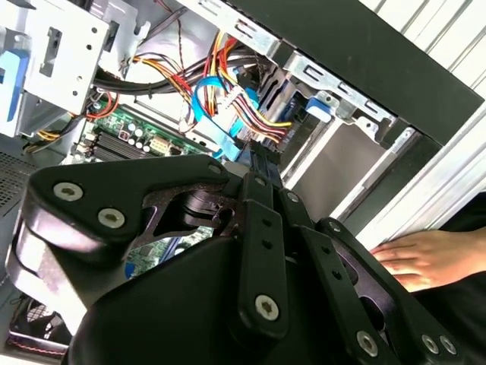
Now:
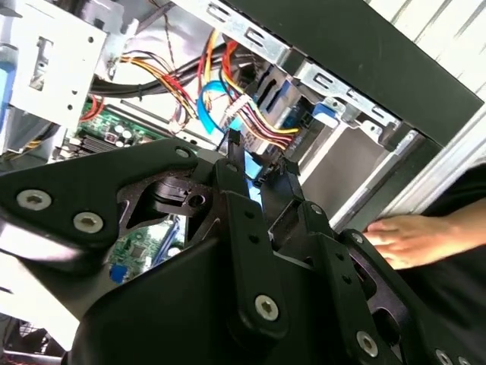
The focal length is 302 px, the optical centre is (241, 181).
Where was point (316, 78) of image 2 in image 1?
[306, 70]
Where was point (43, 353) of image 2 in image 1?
[47, 338]
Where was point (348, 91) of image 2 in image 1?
[340, 84]
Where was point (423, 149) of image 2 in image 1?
[420, 147]
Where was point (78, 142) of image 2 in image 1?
[93, 138]
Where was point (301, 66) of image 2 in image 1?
[291, 58]
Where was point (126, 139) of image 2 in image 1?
[138, 137]
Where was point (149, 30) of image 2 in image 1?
[164, 35]
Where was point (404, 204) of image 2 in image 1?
[419, 218]
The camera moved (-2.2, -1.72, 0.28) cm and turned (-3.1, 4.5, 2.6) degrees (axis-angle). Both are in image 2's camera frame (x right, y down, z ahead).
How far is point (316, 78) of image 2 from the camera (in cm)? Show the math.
Same point in image 1: (306, 70)
Lens distortion: small
Corrected for the turn = (306, 70) rotated by (3.1, -4.5, -2.6) degrees = (277, 50)
Shift in x = 277 - 316 = -39 px
Pixels from centre = 277 - 241 = 36 px
Depth = (focal length · move right - pixels from centre · move ahead) / shift = (302 · (-2.2) - 36 · 0.28) / (-39) = (-664.4 - 10.08) / (-39) = -674.48 / (-39) = 17.3 cm
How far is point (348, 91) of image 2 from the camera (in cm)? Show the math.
Same point in image 1: (340, 84)
Lens distortion: small
Corrected for the turn = (340, 84) rotated by (3.1, -4.5, -2.6) degrees = (311, 64)
Shift in x = 311 - 348 = -37 px
Pixels from centre = 311 - 241 = 70 px
Depth = (focal length · move right - pixels from centre · move ahead) / shift = (302 · (-2.2) - 70 · 0.28) / (-37) = (-664.4 - 19.6) / (-37) = -684 / (-37) = 18.5 cm
